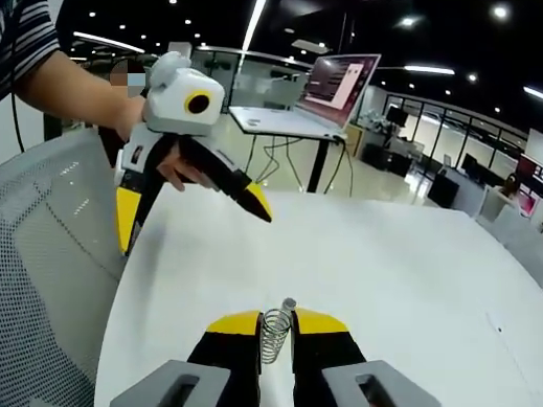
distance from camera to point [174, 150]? I'd say 24.5 centimetres.
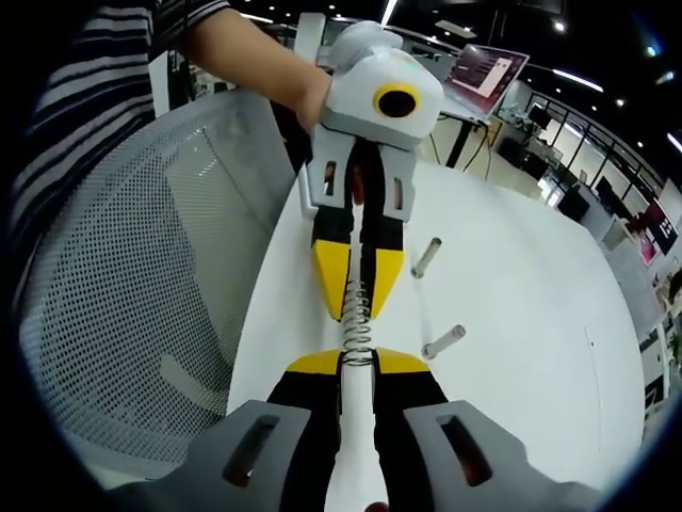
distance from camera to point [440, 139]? I'd say 293.4 centimetres.
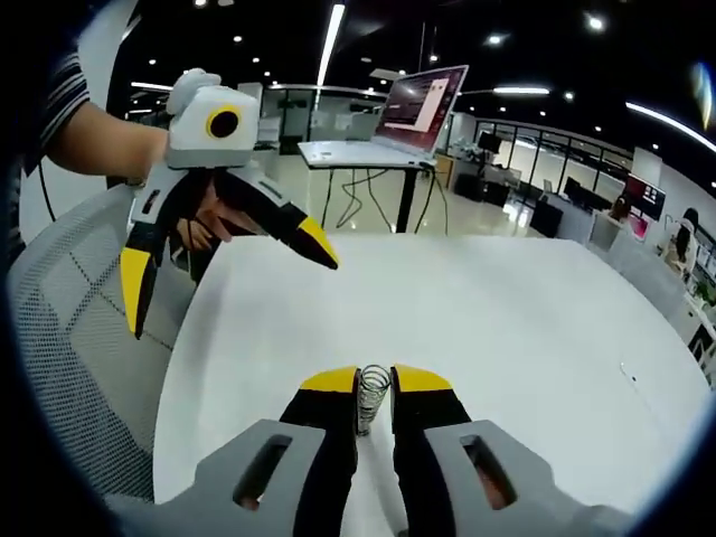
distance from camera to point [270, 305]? I'd say 26.1 centimetres.
